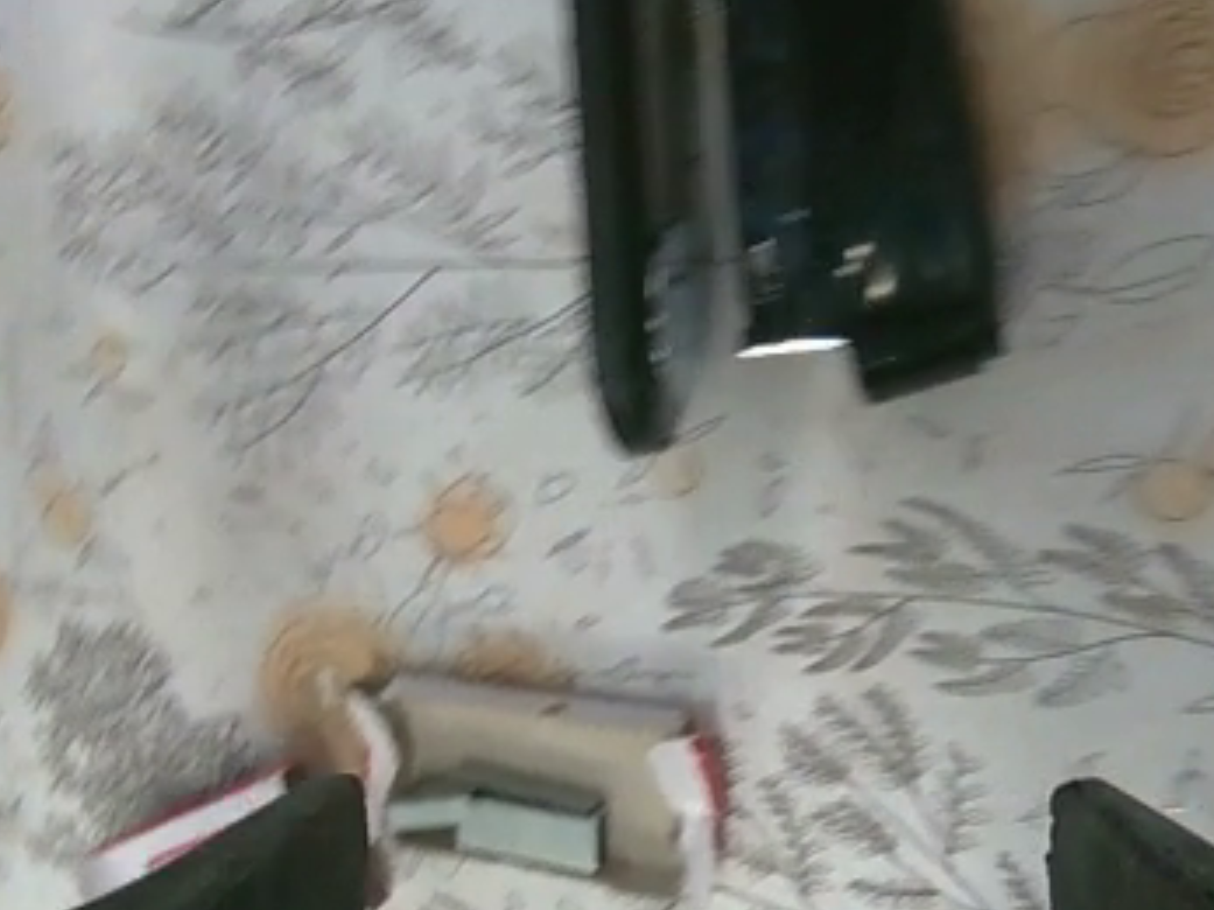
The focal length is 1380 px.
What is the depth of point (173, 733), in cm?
32.2
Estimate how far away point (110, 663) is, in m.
0.32
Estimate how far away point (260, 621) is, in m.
0.30
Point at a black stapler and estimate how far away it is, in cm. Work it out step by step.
Pixel: (781, 138)
Endpoints: (583, 120), (967, 95)
Apparent size = sqrt((967 - 583)**2 + (120 - 95)**2) = 385 px
True size ~ 5.8 cm
Depth = focal length * true size / apparent size = 1380 * 5.8 / 385 = 20.8 cm
